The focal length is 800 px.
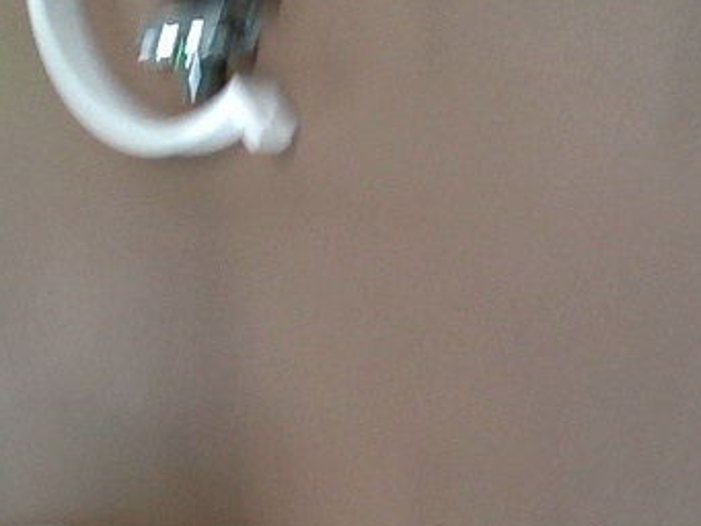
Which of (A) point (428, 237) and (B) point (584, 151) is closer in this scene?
(B) point (584, 151)

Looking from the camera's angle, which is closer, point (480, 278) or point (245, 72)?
point (480, 278)

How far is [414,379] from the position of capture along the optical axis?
35.0 cm

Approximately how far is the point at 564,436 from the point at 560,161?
10.8 cm

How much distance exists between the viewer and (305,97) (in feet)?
1.16

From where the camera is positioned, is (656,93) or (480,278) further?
(480,278)

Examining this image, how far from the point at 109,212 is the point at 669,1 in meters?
0.29

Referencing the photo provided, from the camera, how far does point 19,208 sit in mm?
477

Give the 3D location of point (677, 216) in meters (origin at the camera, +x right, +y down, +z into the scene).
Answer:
(0.113, -0.016, 0.281)

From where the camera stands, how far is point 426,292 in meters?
0.34

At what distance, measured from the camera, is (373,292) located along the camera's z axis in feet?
1.16

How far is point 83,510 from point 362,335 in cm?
26.4

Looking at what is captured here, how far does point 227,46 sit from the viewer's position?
1.171 feet

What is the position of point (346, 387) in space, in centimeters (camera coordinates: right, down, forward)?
(-0.2, 5.9, 37.0)

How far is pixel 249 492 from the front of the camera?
0.42 meters

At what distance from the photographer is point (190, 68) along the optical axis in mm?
366

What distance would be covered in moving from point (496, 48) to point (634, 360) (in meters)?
0.13

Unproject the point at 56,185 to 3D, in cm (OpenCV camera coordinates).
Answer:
(-16.7, -4.3, 45.5)

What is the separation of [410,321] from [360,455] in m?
0.07

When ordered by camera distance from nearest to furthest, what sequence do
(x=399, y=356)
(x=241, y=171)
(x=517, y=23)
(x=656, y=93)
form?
(x=656, y=93), (x=517, y=23), (x=399, y=356), (x=241, y=171)

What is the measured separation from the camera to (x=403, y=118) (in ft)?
1.08

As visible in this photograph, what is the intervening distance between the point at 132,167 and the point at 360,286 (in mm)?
147

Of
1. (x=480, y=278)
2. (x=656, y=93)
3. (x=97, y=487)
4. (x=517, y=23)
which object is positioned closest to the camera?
(x=656, y=93)
